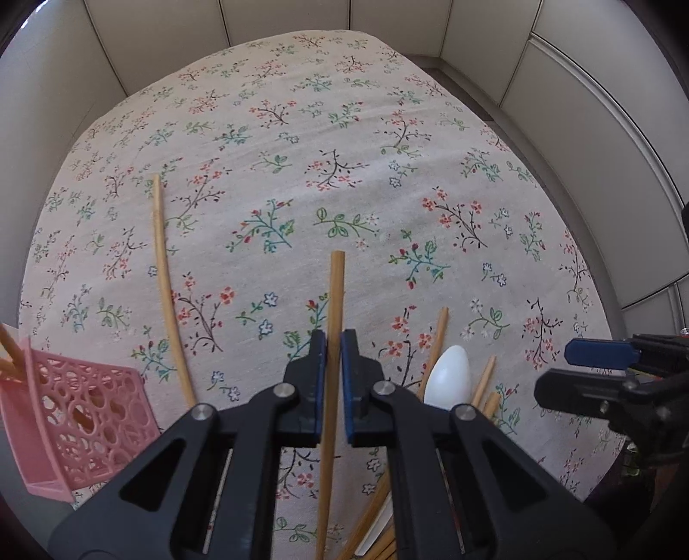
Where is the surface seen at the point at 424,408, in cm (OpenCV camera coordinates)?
(2.6, 3.9, 6.6)

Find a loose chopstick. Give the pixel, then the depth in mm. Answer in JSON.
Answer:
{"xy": [166, 280], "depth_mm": 166}

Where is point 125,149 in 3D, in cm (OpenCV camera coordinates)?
(-26.6, -15.6, 23.6)

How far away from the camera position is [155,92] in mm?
279

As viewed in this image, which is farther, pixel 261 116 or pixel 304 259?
pixel 261 116

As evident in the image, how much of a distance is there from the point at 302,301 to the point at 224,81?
328 millimetres

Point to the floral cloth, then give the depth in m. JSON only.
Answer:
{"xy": [388, 151], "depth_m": 0.216}

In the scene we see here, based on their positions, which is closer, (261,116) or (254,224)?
(254,224)

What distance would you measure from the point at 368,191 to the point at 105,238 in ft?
0.825

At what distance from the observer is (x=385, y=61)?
292 mm

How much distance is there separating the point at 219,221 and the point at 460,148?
0.746 ft

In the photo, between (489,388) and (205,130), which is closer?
(489,388)

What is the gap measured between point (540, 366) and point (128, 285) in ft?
1.072

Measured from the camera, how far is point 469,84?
732 millimetres

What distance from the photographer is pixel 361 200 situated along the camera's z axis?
192 millimetres

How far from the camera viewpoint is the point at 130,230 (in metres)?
0.191

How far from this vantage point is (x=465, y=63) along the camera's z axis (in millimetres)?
671

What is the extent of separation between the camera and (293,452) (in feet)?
0.430

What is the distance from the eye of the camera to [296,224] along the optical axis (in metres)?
0.185
